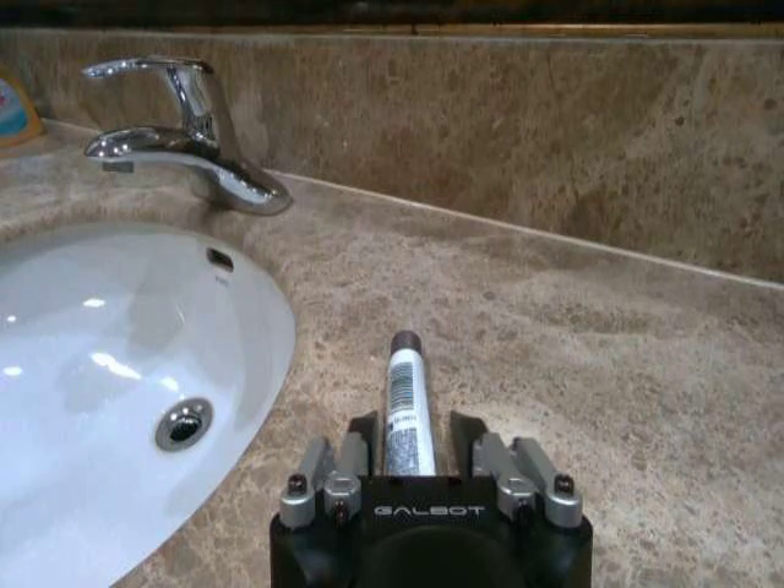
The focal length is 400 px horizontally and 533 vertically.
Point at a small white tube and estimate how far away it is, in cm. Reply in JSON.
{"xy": [404, 381], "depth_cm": 22.9}
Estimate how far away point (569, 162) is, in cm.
33.3
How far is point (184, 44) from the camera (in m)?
0.488
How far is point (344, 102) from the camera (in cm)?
42.3
